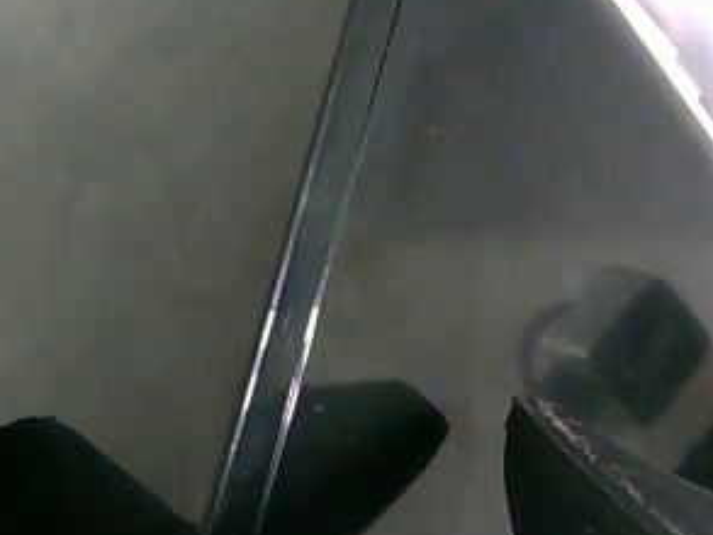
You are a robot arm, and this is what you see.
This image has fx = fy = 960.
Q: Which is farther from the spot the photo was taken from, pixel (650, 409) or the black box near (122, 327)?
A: pixel (650, 409)
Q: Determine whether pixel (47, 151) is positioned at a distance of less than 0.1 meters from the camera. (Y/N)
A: N
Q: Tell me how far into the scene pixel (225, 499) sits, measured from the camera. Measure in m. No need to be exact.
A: approximately 0.11 meters
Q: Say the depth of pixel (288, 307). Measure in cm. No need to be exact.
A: approximately 12 centimeters
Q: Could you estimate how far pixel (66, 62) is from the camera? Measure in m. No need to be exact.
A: approximately 0.17 meters
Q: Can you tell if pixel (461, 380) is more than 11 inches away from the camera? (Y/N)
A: N
